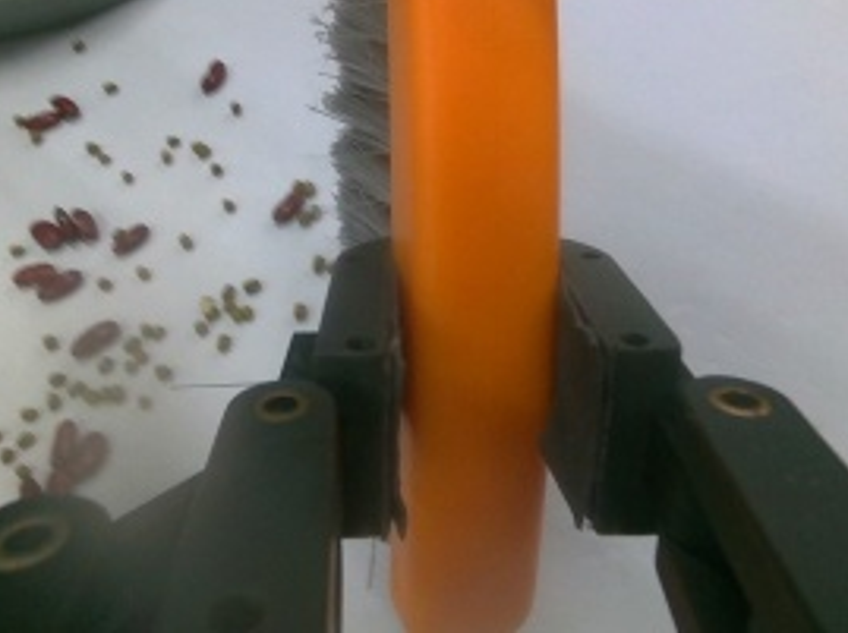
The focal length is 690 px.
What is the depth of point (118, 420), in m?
0.214
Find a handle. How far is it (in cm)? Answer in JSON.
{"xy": [471, 114], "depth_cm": 8.4}
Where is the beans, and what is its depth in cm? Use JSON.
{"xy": [61, 288], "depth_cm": 24.3}
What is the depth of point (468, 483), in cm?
9.2
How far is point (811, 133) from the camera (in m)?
0.251
